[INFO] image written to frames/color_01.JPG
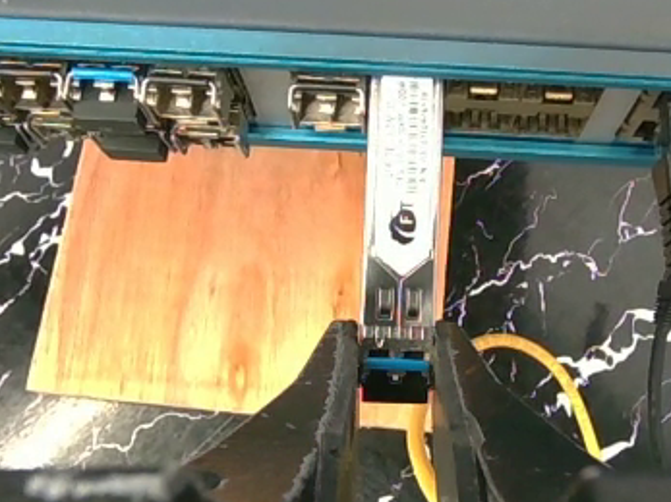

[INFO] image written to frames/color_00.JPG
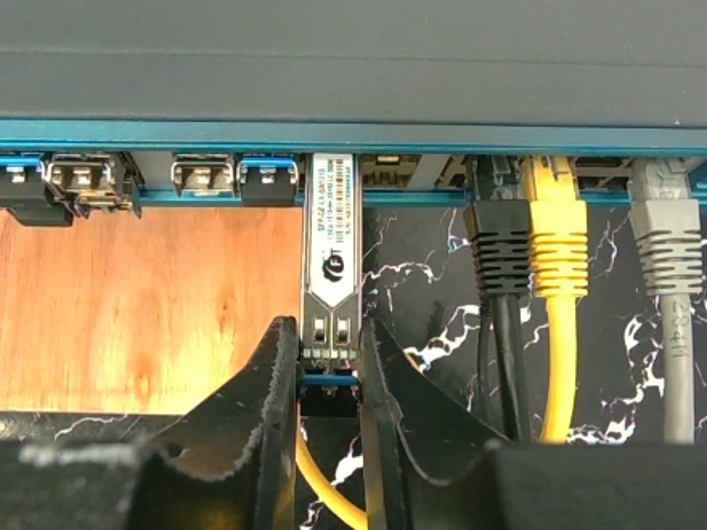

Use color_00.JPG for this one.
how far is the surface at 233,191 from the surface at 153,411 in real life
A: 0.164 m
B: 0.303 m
B
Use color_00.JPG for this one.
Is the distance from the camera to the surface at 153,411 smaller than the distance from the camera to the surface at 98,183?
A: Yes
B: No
B
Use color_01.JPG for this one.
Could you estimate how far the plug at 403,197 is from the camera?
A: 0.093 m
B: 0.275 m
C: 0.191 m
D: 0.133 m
D
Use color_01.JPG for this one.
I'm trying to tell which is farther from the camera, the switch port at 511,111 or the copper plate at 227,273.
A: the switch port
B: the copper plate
B
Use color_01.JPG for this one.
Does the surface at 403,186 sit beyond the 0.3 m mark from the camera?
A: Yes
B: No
B
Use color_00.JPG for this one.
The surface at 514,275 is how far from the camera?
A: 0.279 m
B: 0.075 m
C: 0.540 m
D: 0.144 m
D
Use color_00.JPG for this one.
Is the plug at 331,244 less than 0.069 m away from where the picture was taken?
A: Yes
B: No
B
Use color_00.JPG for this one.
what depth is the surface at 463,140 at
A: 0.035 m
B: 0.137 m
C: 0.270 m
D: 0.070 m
B
